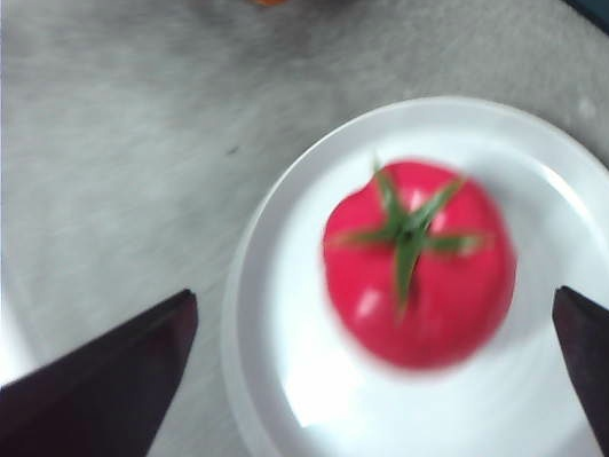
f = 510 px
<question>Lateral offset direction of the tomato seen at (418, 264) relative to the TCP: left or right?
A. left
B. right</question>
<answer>B</answer>
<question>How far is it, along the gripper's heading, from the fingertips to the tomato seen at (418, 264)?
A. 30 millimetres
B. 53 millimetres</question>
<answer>B</answer>
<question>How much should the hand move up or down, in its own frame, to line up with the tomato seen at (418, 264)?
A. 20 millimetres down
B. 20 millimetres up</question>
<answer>A</answer>
